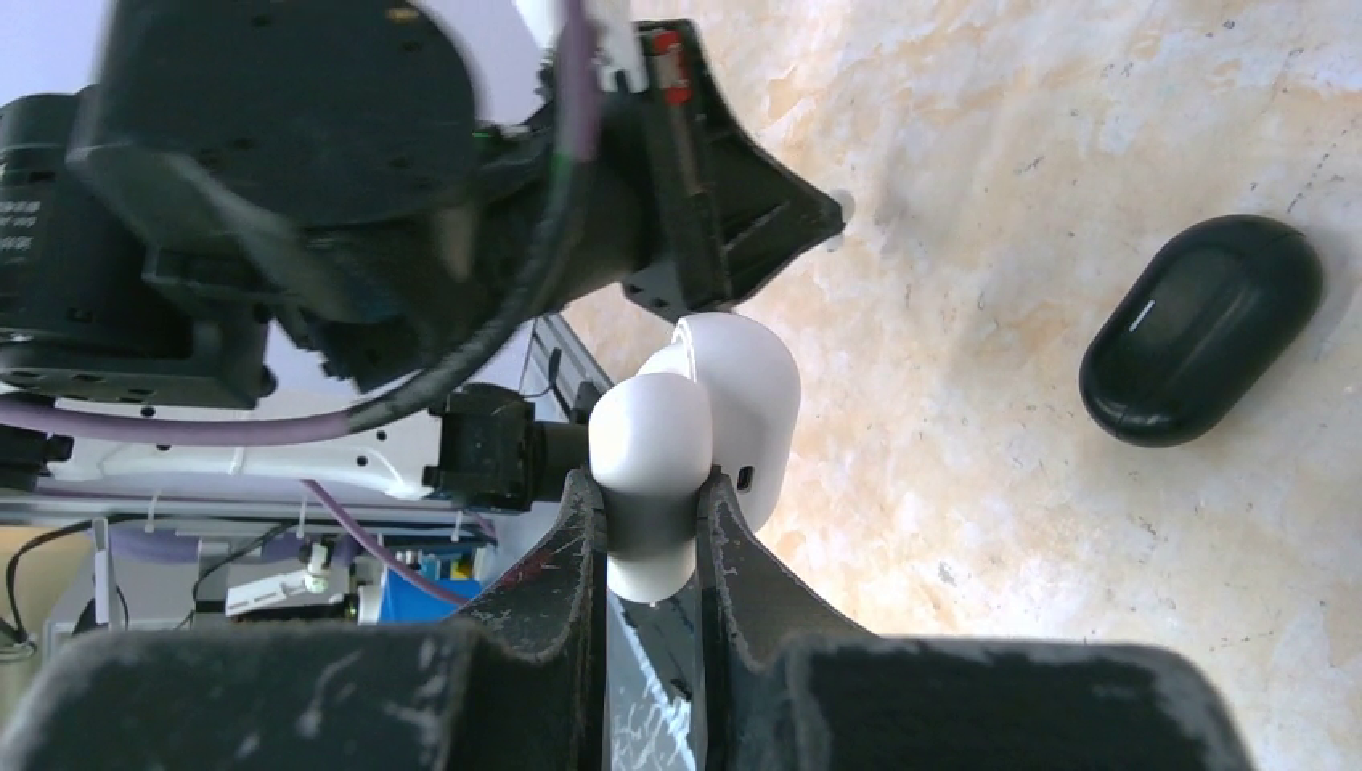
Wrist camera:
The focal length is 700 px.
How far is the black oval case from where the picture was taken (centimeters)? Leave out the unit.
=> 17.5
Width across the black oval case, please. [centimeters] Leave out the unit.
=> 3.8
